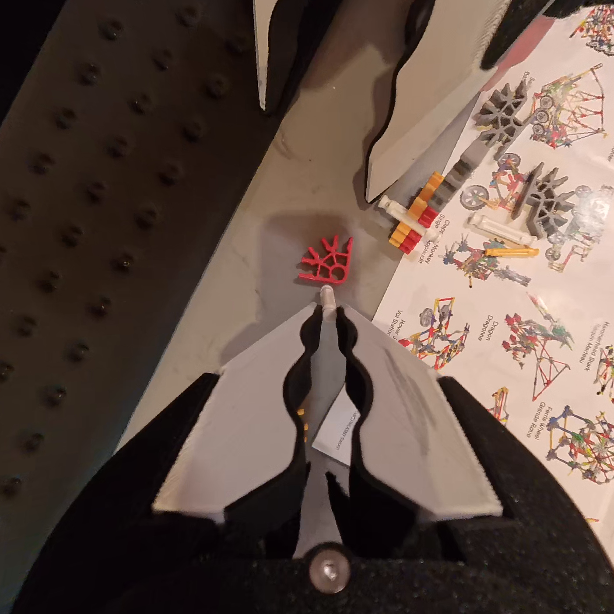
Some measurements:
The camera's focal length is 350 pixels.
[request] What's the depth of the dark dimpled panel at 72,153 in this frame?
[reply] The dark dimpled panel at 72,153 sits about 0.168 m away.
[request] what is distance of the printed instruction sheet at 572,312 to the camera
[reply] Looks like 0.169 m.
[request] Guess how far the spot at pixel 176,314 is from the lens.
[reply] Its depth is about 0.176 m.
